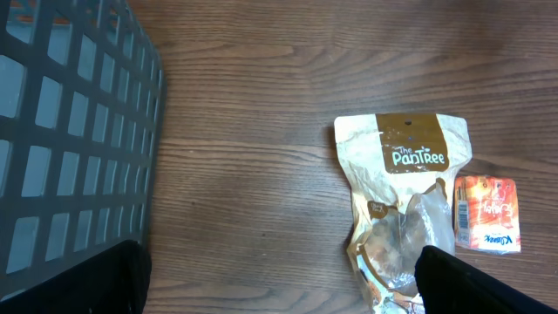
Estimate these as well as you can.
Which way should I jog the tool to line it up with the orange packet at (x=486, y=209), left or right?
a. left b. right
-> b
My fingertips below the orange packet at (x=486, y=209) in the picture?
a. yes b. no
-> a
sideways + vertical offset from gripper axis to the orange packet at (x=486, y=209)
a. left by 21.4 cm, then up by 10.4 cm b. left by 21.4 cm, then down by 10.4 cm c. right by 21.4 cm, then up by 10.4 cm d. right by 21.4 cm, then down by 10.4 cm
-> d
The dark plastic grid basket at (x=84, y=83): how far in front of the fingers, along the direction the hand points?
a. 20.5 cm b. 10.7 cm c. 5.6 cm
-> b
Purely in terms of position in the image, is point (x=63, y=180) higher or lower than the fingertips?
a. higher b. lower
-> a
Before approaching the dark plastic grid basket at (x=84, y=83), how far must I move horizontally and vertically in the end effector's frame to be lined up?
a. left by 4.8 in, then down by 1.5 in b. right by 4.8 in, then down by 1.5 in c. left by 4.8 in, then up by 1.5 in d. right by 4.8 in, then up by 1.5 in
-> c
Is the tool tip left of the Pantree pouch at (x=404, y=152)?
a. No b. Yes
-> b
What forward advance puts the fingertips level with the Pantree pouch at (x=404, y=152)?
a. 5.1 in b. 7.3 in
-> b
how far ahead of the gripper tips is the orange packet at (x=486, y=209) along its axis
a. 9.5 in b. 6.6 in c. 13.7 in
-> b
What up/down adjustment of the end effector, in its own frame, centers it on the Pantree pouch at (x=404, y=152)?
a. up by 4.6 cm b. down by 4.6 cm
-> b
